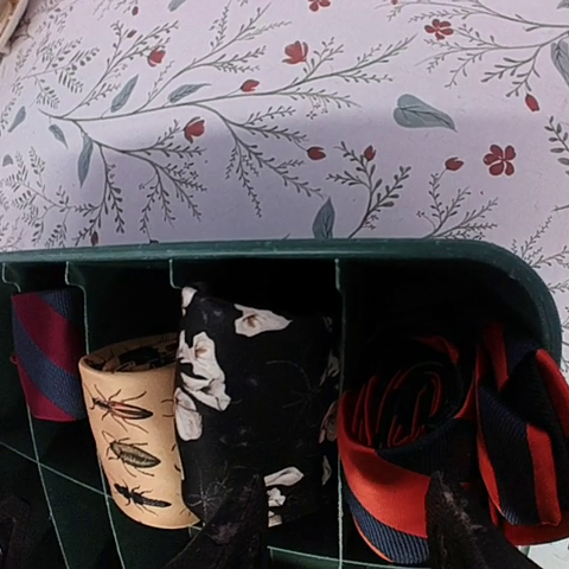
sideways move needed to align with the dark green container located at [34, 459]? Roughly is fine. Left by 0.18m
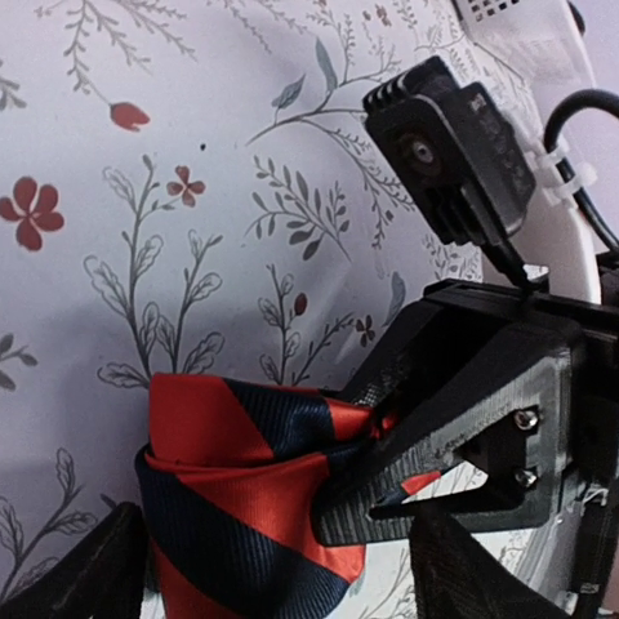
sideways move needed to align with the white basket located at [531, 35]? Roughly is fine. Right by 0.22m
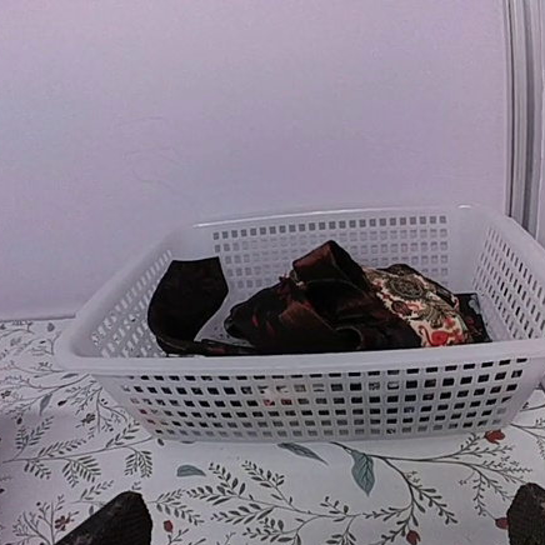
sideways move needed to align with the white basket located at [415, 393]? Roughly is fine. Right by 0.05m
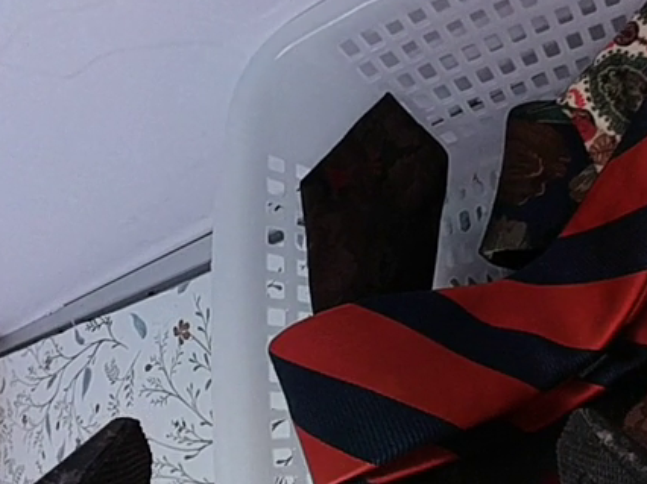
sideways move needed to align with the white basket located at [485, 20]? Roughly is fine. Right by 0.05m
